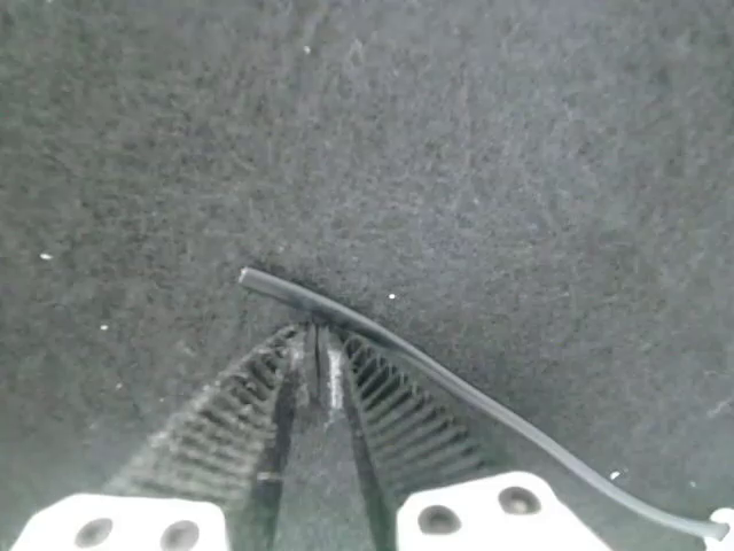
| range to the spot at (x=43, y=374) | 11.5 centimetres |
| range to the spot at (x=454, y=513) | 7.4 centimetres |
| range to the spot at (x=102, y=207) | 10.7 centimetres |
